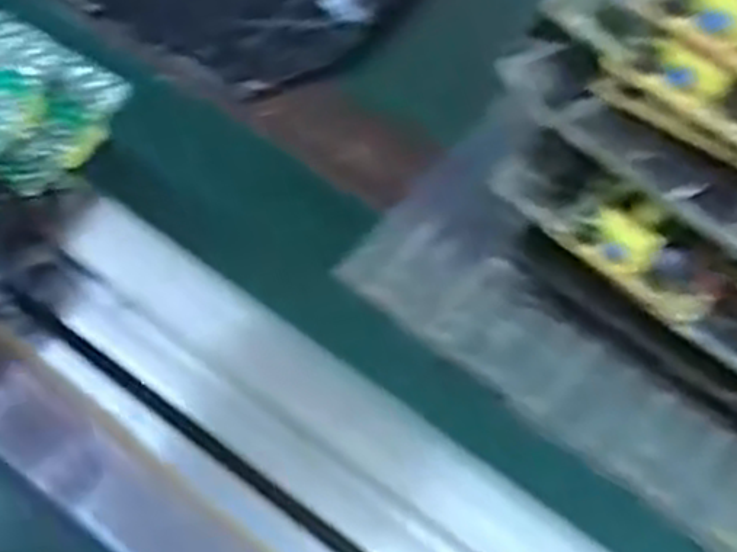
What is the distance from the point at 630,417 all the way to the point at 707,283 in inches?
3.24

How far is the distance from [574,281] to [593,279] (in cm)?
1.1

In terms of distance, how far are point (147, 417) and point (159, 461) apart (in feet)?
0.06

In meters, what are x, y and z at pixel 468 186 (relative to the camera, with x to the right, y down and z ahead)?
(0.047, -0.042, 0.541)

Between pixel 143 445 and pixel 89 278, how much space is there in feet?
0.25

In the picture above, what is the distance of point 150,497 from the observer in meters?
0.46

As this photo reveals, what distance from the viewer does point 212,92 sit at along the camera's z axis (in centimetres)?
58.5

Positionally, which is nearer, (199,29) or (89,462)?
(89,462)

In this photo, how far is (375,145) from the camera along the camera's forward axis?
1.868ft

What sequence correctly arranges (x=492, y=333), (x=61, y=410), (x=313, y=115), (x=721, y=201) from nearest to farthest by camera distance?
1. (x=721, y=201)
2. (x=61, y=410)
3. (x=492, y=333)
4. (x=313, y=115)

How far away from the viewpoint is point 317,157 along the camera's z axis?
565 mm

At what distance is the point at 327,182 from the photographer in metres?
0.56

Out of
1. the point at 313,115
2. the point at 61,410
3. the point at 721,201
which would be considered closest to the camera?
the point at 721,201

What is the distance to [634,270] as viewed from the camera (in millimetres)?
450

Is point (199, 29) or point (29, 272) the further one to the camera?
point (199, 29)

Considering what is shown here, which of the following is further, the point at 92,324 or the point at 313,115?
the point at 313,115

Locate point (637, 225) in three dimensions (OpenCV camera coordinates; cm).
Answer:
(10.2, -1.9, 44.2)

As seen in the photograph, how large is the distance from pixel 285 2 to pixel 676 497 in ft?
1.07

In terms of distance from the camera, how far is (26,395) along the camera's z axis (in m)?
0.45

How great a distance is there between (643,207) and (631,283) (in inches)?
1.21

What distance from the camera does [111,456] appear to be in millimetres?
455

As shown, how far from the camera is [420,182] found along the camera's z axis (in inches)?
21.88

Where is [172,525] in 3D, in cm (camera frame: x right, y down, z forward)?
(-8.0, 10.2, 45.5)
